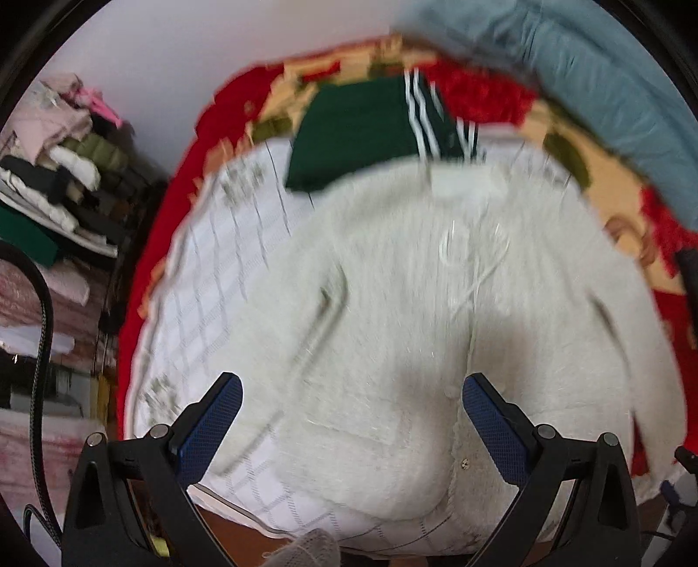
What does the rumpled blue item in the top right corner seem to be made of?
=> Soft fabric
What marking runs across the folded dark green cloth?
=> White stripes
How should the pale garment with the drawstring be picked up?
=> Grip it gently by a thick fold so the soft fabric isn't snagged or stretched.
Depth to the white checked sheet at column 210, row 278, please. A rough figure will do.
=> Depth: 46 cm.
I need to know if point column 186, row 284 is closer than 80 cm to the camera. Write 1 for yes and 0 for no.
=> 1
Identify the one closer to the camera: the large fluffy white sweater at column 428, row 306 or the red patterned blanket at column 487, row 95.
=> The large fluffy white sweater is closer to the camera.
